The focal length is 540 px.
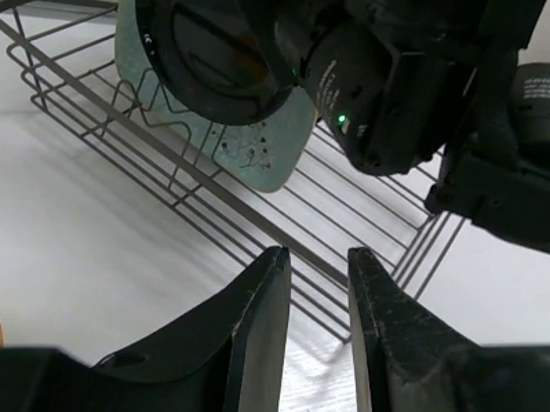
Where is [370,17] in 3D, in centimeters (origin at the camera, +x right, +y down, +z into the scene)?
(3.5, -6.9, 19.4)

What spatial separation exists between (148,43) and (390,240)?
0.951ft

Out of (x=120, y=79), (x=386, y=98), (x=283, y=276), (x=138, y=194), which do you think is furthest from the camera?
(x=120, y=79)

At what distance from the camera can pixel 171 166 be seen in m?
0.523

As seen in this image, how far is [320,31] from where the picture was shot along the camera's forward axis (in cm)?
24.1

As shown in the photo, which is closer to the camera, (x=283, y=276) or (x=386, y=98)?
(x=283, y=276)

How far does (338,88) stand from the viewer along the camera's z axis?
0.742ft

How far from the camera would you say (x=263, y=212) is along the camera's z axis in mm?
514

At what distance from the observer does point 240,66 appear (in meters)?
0.427

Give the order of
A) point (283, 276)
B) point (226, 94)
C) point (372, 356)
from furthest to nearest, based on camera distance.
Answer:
point (226, 94) > point (283, 276) > point (372, 356)

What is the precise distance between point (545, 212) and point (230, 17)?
0.288 meters

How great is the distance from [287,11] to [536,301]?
436 millimetres

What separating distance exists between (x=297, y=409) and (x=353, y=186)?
24.9cm

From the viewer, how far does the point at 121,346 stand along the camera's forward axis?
404mm

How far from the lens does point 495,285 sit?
54.0 cm

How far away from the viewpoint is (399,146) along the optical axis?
22.1 cm

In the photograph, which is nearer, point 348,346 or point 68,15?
point 348,346

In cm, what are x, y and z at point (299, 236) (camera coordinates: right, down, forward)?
(2.4, 2.8, 50.9)

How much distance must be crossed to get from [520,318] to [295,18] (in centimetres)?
41.0

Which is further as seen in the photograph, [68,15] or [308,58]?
[68,15]

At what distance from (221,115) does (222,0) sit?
0.308 feet

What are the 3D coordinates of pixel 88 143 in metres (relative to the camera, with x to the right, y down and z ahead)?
(-0.164, -0.055, 0.498)

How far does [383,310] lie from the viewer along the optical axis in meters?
0.094
